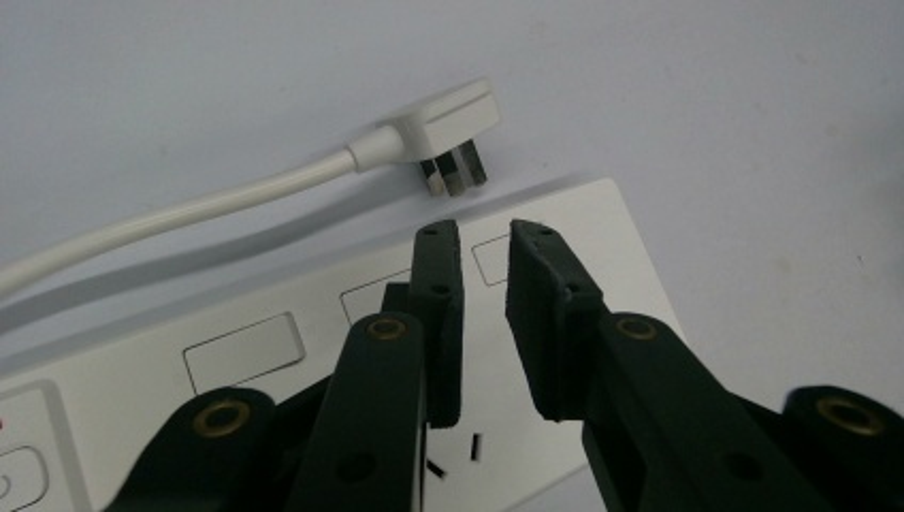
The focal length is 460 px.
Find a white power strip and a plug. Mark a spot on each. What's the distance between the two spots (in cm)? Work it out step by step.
White power strip: at (261, 342), depth: about 12.8 cm
Plug: at (425, 135), depth: about 14.6 cm
Gap in the image plane: about 7.7 cm
Depth gap = 14.6 - 12.8 = 1.8 cm
Distance = sqrt(gap in the image plane^2 + depth gap^2) = sqrt(7.7^2 + 1.8^2) = 7.9 cm
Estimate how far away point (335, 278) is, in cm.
13.8
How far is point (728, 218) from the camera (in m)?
0.212
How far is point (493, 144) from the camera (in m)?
0.188
